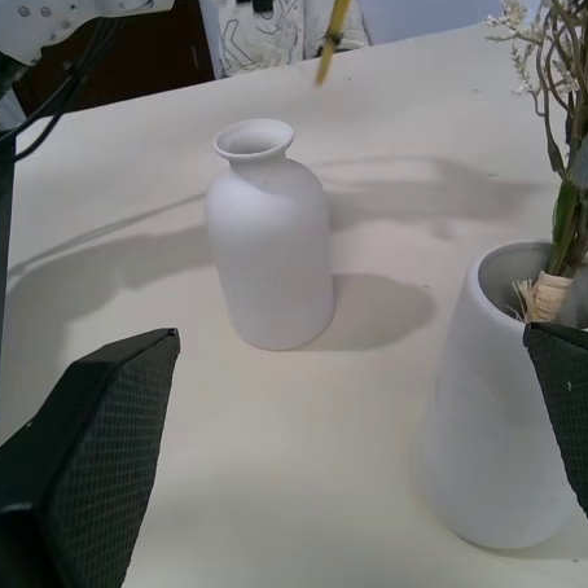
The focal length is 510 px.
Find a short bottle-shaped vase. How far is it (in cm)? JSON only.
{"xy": [268, 240], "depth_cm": 28.8}
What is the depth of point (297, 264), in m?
0.304
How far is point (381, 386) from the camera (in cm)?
32.1
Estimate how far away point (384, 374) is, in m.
0.327
